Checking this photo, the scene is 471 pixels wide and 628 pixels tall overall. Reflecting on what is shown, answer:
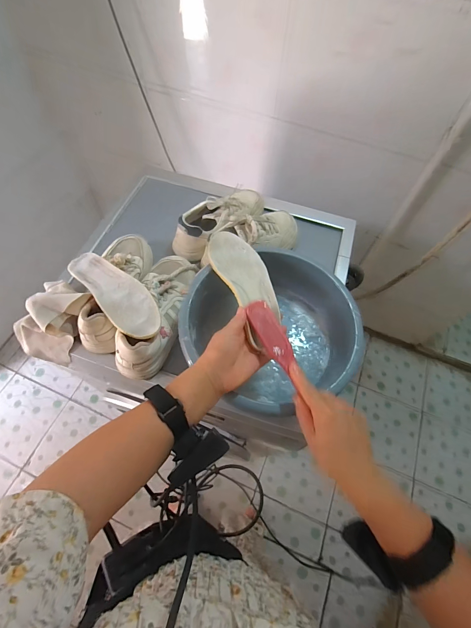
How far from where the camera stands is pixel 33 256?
1.460 m

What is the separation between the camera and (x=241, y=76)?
87.9 cm

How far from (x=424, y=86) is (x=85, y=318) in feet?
2.965

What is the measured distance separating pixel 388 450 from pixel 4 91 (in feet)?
7.019

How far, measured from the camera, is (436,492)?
4.063ft

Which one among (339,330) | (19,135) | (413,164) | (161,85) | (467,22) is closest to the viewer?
(339,330)

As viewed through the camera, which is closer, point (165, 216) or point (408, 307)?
point (165, 216)

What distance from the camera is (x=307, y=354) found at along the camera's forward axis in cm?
55.8

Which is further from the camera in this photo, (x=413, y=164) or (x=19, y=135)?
(x=19, y=135)

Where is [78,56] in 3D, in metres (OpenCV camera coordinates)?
(-0.589, -0.970, 1.096)

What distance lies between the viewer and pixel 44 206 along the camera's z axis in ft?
4.639

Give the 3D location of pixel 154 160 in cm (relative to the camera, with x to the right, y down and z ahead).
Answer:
(-34.7, -65.8, 124.9)

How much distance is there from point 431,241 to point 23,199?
1.695 metres

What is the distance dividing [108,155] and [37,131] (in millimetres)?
282

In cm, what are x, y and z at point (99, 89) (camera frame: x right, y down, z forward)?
(-55.0, -90.8, 117.8)

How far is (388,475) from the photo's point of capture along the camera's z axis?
1.255m

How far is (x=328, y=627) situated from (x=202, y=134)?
1.808 metres

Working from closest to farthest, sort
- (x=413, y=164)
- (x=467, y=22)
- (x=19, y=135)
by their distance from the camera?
(x=467, y=22) → (x=413, y=164) → (x=19, y=135)

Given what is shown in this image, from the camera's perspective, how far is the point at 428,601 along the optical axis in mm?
272

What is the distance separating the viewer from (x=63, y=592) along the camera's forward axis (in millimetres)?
211

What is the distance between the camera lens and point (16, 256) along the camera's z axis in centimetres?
140.5

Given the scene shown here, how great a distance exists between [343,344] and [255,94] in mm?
823
